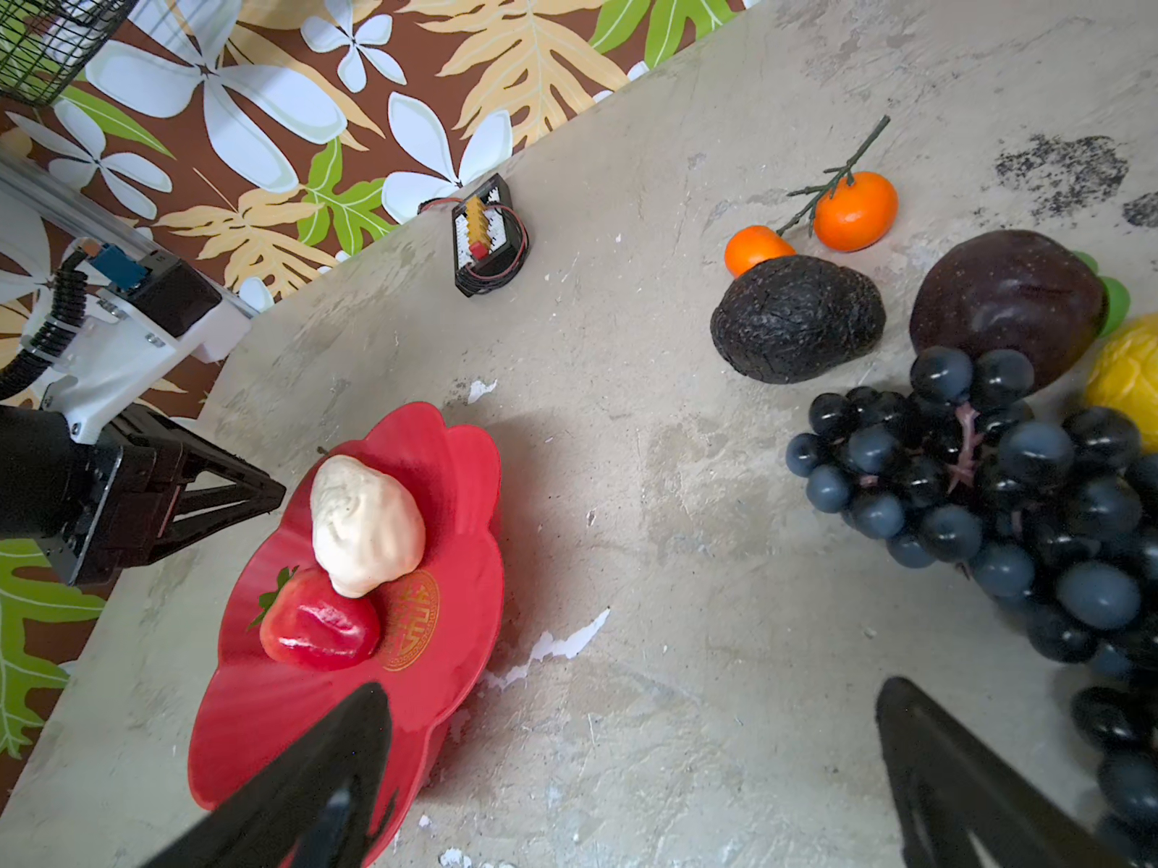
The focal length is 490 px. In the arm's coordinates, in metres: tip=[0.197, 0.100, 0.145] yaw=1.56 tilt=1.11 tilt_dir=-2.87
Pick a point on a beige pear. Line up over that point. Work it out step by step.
Beige pear: at (364, 523)
Going straight down, the gripper lands at: (791, 737)
Error right in the image ≈ -0.219 m
Error up in the image ≈ 0.108 m
Image right, in the arm's axes = (cos(yaw), sin(yaw)) = (cos(1.56), sin(1.56)) = (0.011, 1.000)
Image up, in the arm's axes = (-sin(yaw), cos(yaw)) = (-1.000, 0.011)
Move = error right × image right + error up × image up = -0.219 × (0.011, 1.000) + 0.108 × (-1.000, 0.011) = (-0.110, -0.218) m
Target = tip + move = (0.197, 0.100) + (-0.110, -0.218) = (0.087, -0.118) m
Length of the move = √((-0.110)² + (-0.218)²) = 0.244 m
Already lined up (within 0.02 m)? 0.244 ≥ 0.02, so no
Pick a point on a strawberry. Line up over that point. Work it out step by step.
Strawberry: at (319, 628)
Going straight down, the gripper lands at: (791, 737)
Error right in the image ≈ -0.271 m
Error up in the image ≈ 0.061 m
Image right, in the arm's axes = (cos(yaw), sin(yaw)) = (cos(1.56), sin(1.56)) = (0.011, 1.000)
Image up, in the arm's axes = (-sin(yaw), cos(yaw)) = (-1.000, 0.011)
Move = error right × image right + error up × image up = -0.271 × (0.011, 1.000) + 0.061 × (-1.000, 0.011) = (-0.064, -0.270) m
Target = tip + move = (0.197, 0.100) + (-0.064, -0.270) = (0.133, -0.170) m
Length of the move = √((-0.064)² + (-0.270)²) = 0.277 m
Already lined up (within 0.02 m)? 0.277 ≥ 0.02, so no
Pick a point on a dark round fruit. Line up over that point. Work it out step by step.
Dark round fruit: at (1010, 297)
Going straight down, the gripper lands at: (791, 737)
Error right in the image ≈ 0.113 m
Error up in the image ≈ 0.120 m
Image right, in the arm's axes = (cos(yaw), sin(yaw)) = (cos(1.56), sin(1.56)) = (0.011, 1.000)
Image up, in the arm's axes = (-sin(yaw), cos(yaw)) = (-1.000, 0.011)
Move = error right × image right + error up × image up = 0.113 × (0.011, 1.000) + 0.120 × (-1.000, 0.011) = (-0.119, 0.114) m
Target = tip + move = (0.197, 0.100) + (-0.119, 0.114) = (0.078, 0.214) m
Length of the move = √((-0.119)² + 0.114²) = 0.165 m
Already lined up (within 0.02 m)? 0.165 ≥ 0.02, so no
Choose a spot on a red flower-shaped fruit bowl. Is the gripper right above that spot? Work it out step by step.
Red flower-shaped fruit bowl: at (453, 482)
Going straight down, the gripper lands at: (791, 737)
Error right in the image ≈ -0.197 m
Error up in the image ≈ 0.146 m
Image right, in the arm's axes = (cos(yaw), sin(yaw)) = (cos(1.56), sin(1.56)) = (0.011, 1.000)
Image up, in the arm's axes = (-sin(yaw), cos(yaw)) = (-1.000, 0.011)
Move = error right × image right + error up × image up = -0.197 × (0.011, 1.000) + 0.146 × (-1.000, 0.011) = (-0.148, -0.195) m
Target = tip + move = (0.197, 0.100) + (-0.148, -0.195) = (0.049, -0.095) m
Length of the move = √((-0.148)² + (-0.195)²) = 0.245 m
Lined up (within 0.02 m)? 0.245 ≥ 0.02, so no
